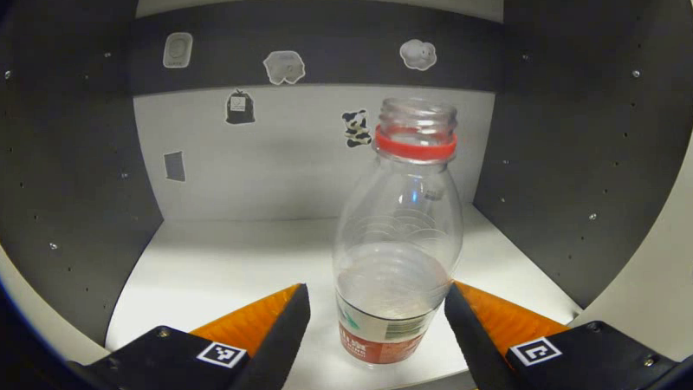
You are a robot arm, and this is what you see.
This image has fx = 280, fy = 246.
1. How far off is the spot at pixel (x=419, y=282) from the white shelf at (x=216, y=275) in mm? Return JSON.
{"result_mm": 258}
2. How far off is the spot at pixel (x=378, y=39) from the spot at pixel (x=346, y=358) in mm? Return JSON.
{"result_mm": 369}
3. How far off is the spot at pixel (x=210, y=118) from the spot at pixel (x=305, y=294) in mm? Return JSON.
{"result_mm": 263}
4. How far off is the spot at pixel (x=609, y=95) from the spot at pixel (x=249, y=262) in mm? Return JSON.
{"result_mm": 425}
